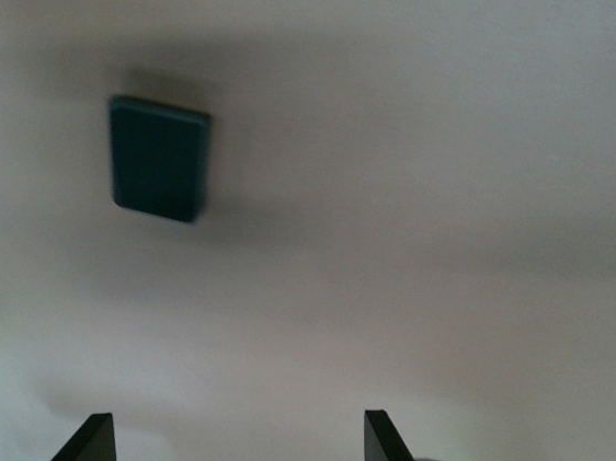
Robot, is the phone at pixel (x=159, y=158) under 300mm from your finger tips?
Yes.

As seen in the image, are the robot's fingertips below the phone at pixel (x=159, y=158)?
Yes.

